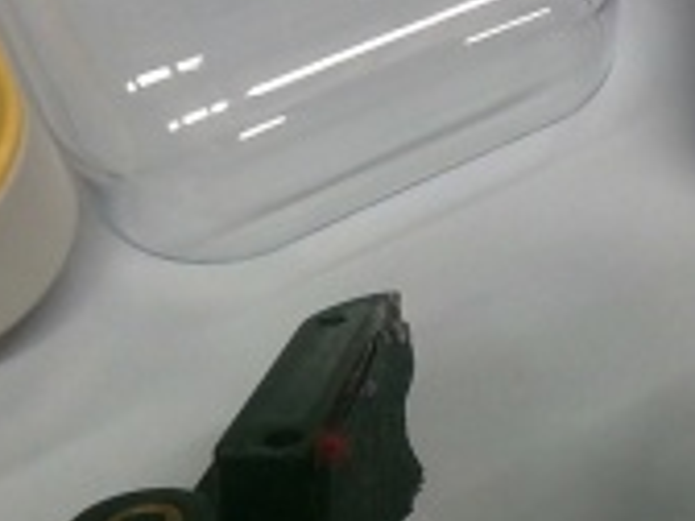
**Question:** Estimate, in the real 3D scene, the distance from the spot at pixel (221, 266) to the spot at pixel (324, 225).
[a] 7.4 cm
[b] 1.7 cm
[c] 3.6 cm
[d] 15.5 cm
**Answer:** b

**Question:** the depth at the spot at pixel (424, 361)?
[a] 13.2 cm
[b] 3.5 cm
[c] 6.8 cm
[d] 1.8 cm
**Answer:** a

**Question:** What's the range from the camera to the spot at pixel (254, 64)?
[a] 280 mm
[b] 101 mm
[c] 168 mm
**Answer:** c

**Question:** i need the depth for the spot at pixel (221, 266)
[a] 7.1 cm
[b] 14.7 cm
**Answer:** b

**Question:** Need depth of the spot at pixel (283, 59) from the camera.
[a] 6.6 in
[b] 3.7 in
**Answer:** a

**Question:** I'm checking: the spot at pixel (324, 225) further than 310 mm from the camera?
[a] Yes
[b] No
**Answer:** b

